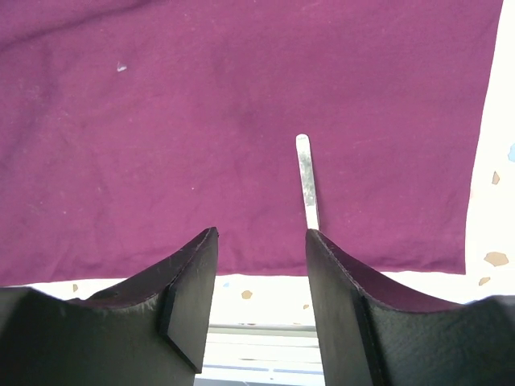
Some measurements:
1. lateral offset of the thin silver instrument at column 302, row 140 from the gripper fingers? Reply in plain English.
The side-to-side move that centers the gripper on the thin silver instrument at column 302, row 140 is 0.031 meters to the right.
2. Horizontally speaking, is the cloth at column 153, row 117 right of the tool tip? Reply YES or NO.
NO.
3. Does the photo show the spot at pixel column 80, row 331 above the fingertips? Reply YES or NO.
NO.
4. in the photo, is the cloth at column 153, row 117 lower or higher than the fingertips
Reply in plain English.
In the photo, the cloth at column 153, row 117 appears higher than the fingertips.
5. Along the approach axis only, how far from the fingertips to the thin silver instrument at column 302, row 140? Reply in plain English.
Along where the gripper points, the separation between its tips and the thin silver instrument at column 302, row 140 is 0.108 meters.
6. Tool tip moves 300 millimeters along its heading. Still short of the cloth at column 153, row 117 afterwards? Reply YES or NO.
NO.
